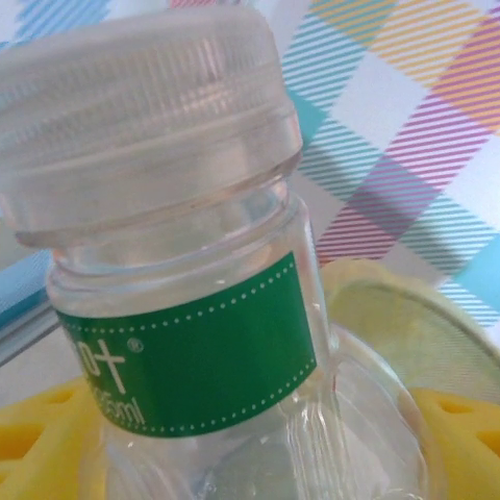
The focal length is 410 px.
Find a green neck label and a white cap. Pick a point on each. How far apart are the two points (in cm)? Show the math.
Green neck label: pixel (190, 369), depth ≈ 6.4 cm
White cap: pixel (106, 124), depth ≈ 6.1 cm
Gap across the image ≈ 4.0 cm
Depth gap = 6.4 − 6.1 = 0.3 cm
Total distance = √(gap across the image² + depth gap²) = √(4.0² + 0.3²) = 4.0 cm
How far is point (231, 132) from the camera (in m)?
0.07
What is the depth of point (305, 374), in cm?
7.3
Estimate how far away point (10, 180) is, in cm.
6.7
